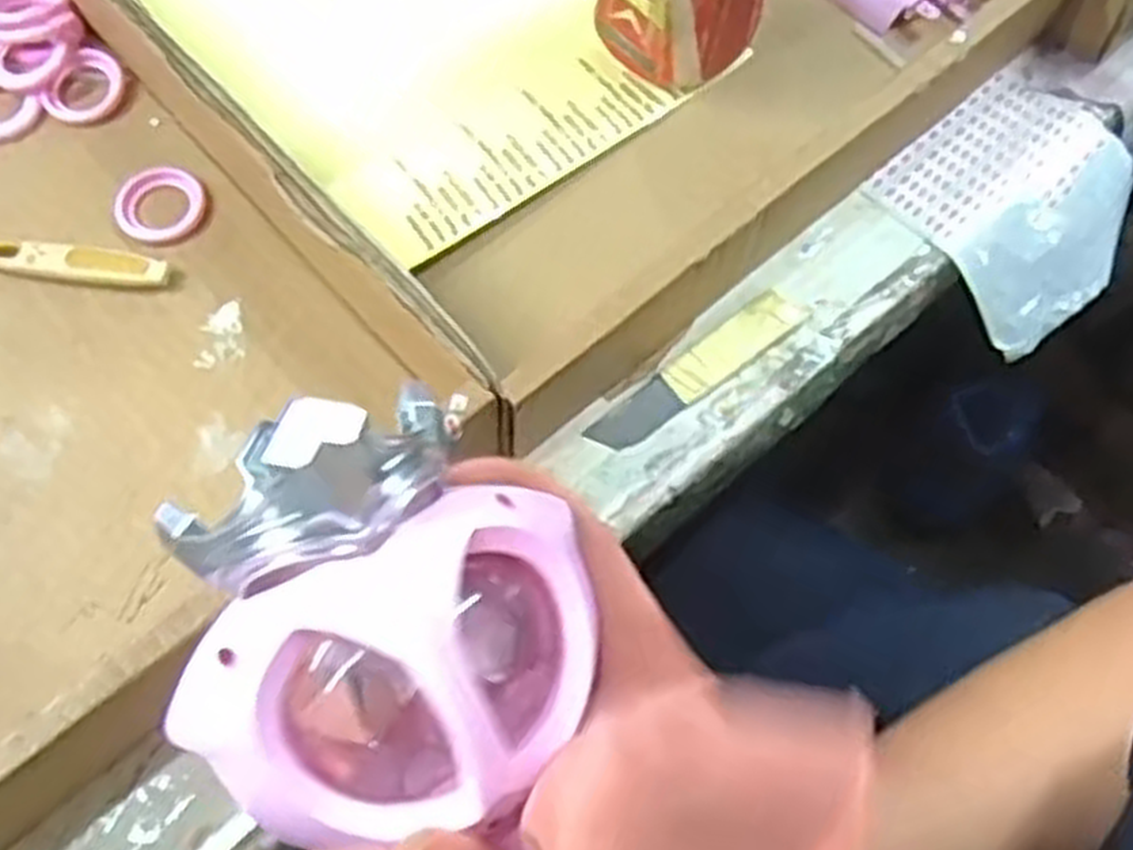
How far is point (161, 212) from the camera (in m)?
0.457
